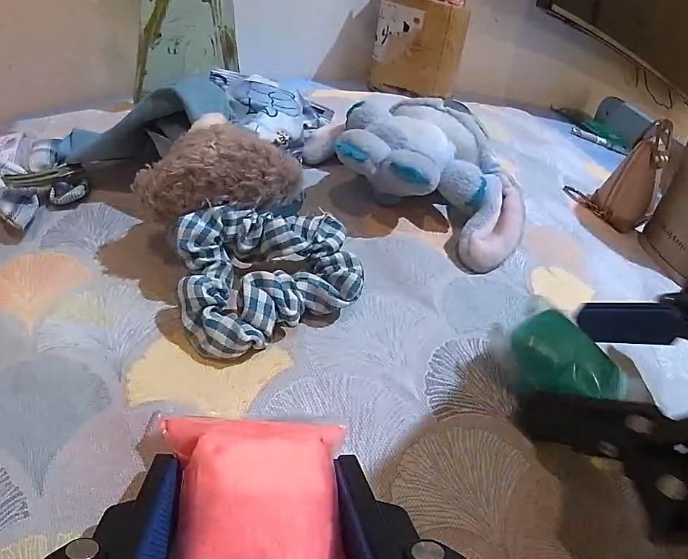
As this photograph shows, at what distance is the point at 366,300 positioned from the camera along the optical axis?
0.188 meters

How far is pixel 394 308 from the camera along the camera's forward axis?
7.40 inches

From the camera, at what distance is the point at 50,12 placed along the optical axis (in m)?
0.277

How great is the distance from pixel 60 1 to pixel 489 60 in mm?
525

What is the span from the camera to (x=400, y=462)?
0.134m

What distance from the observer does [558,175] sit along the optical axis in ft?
1.229

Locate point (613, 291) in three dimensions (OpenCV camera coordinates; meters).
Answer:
(0.174, 0.000, 0.248)

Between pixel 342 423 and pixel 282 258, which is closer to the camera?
pixel 342 423

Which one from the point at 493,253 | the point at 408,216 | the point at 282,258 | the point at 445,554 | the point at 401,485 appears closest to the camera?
the point at 445,554

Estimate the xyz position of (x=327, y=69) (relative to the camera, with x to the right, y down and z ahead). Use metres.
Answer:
(-0.008, -0.236, 0.464)

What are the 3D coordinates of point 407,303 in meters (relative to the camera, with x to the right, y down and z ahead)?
(0.028, 0.010, 0.192)

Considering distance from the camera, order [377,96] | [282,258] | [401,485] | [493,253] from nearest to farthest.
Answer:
[401,485] → [282,258] → [493,253] → [377,96]

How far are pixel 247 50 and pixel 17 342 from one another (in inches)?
14.80

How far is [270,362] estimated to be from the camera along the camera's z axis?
15.3cm

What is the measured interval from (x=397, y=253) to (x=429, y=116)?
0.094 metres

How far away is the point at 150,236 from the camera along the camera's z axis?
19.4cm

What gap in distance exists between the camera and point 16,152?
20.1 centimetres

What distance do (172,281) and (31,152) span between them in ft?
0.434

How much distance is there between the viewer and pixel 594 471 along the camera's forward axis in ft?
0.479

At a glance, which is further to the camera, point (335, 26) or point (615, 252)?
point (335, 26)

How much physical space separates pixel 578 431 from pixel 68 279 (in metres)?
0.206

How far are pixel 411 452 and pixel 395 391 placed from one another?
0.96 inches

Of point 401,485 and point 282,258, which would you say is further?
point 282,258
